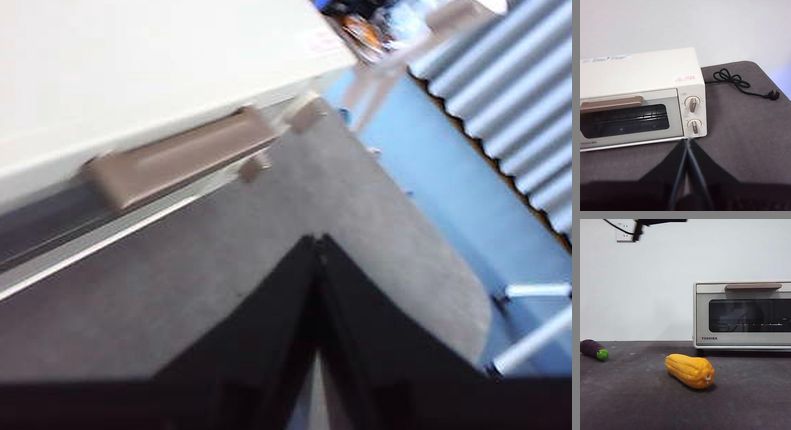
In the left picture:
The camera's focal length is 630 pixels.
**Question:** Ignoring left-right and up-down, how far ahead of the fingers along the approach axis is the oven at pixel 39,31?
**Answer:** 0.178 metres more.

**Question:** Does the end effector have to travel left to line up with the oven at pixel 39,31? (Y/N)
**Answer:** Y

